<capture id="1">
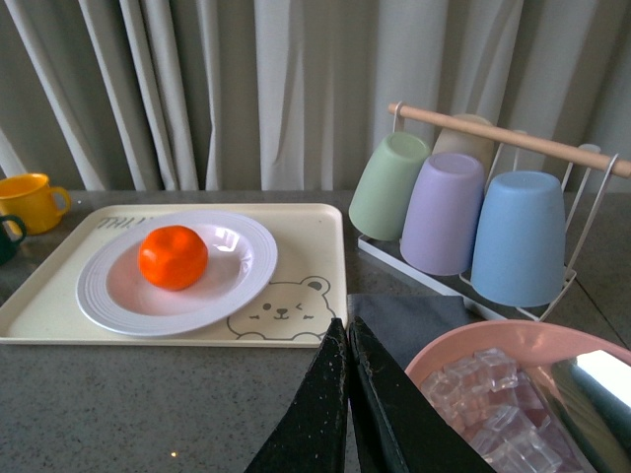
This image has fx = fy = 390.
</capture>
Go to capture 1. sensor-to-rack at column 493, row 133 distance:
39 centimetres.
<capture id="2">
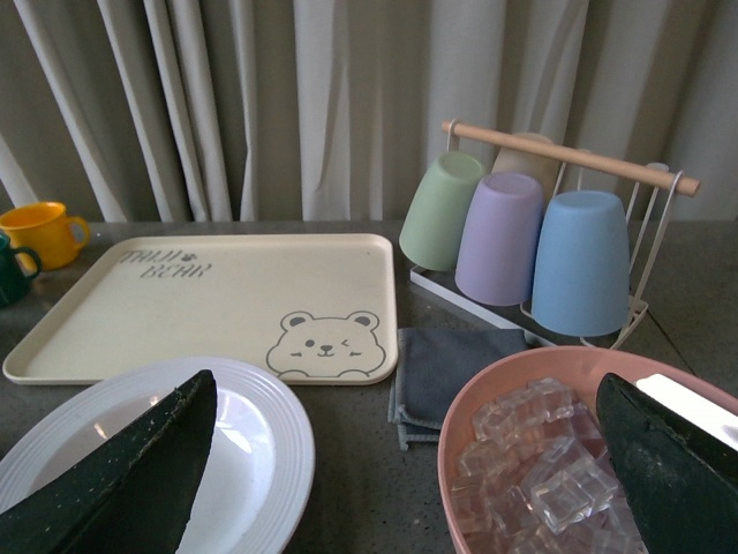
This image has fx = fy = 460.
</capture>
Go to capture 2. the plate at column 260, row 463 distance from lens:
34 centimetres.
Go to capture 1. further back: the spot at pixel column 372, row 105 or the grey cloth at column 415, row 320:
The spot at pixel column 372, row 105.
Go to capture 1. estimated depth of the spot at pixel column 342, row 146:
63 centimetres.
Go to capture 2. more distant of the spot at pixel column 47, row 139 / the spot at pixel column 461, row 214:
The spot at pixel column 47, row 139.
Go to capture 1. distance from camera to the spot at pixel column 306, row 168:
64 centimetres.
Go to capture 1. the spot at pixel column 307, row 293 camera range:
45 centimetres.
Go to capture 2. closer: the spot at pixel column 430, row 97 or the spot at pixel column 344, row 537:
The spot at pixel column 344, row 537.
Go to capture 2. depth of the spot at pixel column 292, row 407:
36 centimetres.
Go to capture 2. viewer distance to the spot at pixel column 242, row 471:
34 centimetres.
